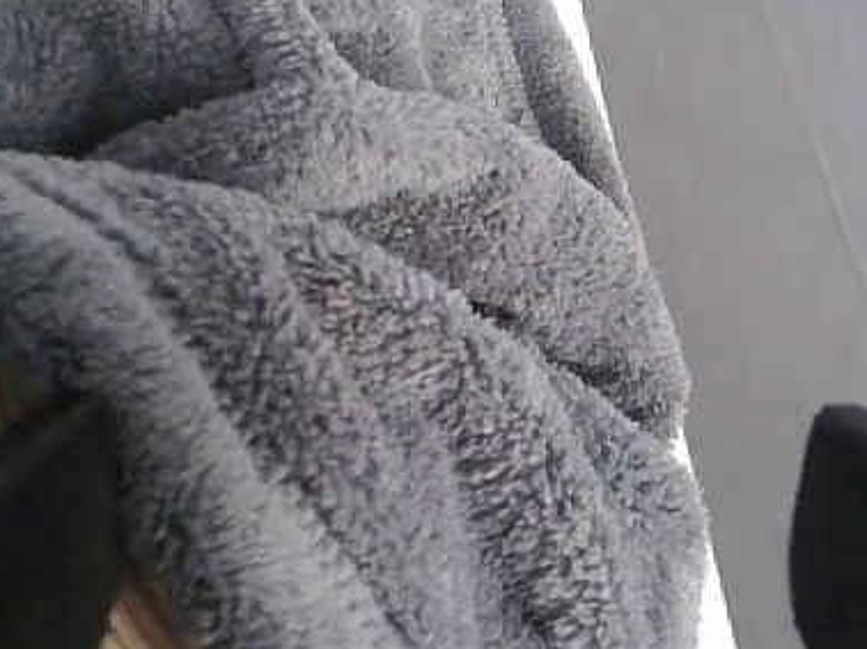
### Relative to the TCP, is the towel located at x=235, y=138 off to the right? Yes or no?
No.

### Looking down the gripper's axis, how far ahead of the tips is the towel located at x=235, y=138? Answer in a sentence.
Ignoring sideways offset, the towel located at x=235, y=138 is ahead of the fingertips along the gripper's pointing direction by 10.1 cm.

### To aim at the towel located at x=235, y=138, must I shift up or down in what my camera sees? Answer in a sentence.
In the wrist camera image, pointing straight at the towel located at x=235, y=138 requires the gripper to move up.

